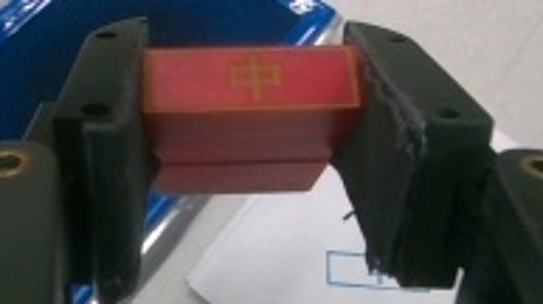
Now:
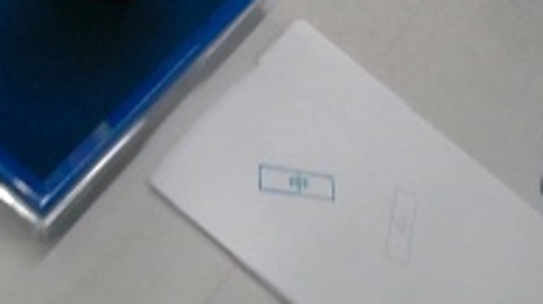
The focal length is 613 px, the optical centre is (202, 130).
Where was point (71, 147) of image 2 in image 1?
hidden
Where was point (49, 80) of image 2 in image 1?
hidden
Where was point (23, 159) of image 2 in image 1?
hidden
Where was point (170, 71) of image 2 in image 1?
hidden
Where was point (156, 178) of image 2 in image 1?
[195, 279]
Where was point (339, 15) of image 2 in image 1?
[432, 40]
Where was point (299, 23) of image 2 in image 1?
hidden
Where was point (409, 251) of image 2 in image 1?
out of view
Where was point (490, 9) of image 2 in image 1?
out of view
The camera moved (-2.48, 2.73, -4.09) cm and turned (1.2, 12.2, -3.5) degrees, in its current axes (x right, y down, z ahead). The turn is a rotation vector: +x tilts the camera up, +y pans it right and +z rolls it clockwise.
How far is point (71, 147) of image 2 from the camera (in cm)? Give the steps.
Match in image 1: hidden, so can't triangulate
Depth by eye ≈ 19.0 cm
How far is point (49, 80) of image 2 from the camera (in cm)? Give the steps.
Match in image 1: hidden, so can't triangulate
Depth by eye ≈ 20.0 cm
